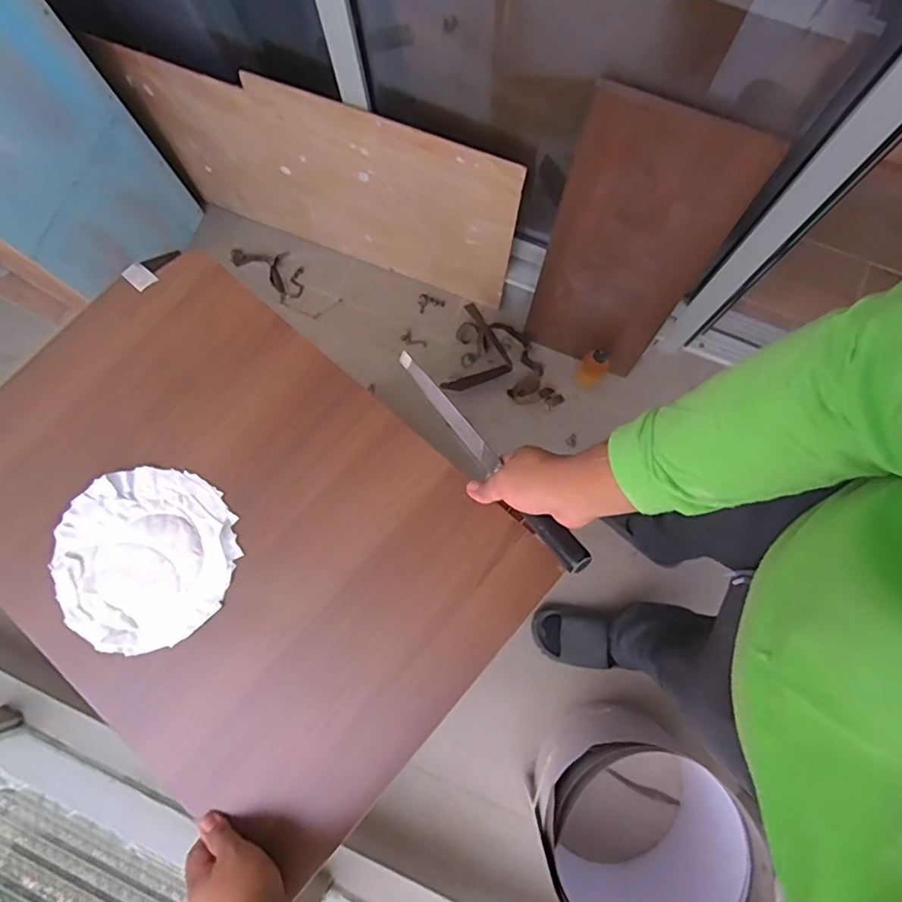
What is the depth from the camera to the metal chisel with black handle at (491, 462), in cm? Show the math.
Edge pixels: (399, 362), (584, 568)
True size across the view: about 28.4 cm
Size in the image = sqrt((584 - 399)^2 + (568 - 362)^2) = 277 px
Focal length: about 560 px
Distance from the camera = focal length * true size / size in the image = 560 * 28.4 / 277 = 57.4 cm
